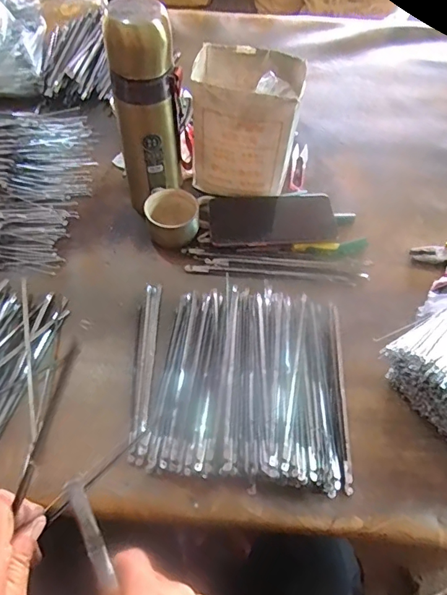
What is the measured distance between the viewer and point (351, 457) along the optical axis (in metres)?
0.427

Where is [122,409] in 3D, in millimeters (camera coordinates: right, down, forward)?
(-100, 112, 457)

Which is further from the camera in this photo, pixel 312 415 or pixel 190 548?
pixel 190 548

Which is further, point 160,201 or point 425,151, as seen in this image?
point 425,151

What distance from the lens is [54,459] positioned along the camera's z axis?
42.0 centimetres

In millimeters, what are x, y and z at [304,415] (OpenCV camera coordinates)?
(75, 108, 421)

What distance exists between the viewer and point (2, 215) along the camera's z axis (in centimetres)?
53.0

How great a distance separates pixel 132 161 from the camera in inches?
20.71

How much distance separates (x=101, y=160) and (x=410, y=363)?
48.0cm

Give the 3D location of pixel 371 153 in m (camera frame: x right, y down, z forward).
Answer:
(0.222, -0.216, 0.689)

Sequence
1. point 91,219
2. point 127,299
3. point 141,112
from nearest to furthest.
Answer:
point 141,112 < point 127,299 < point 91,219

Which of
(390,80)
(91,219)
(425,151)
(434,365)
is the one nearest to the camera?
(434,365)

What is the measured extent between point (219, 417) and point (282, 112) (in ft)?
1.059

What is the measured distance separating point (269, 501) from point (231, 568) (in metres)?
0.501

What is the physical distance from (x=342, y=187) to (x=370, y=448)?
14.28 inches

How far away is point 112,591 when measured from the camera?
0.280 m

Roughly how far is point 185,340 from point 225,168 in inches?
8.94

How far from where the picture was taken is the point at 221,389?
44.6 cm

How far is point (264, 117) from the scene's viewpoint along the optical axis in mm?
496

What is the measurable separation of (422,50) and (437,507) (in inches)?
30.38

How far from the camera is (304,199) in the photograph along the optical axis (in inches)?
23.15

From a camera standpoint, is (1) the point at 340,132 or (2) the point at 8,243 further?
(1) the point at 340,132

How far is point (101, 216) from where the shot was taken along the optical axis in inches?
23.31
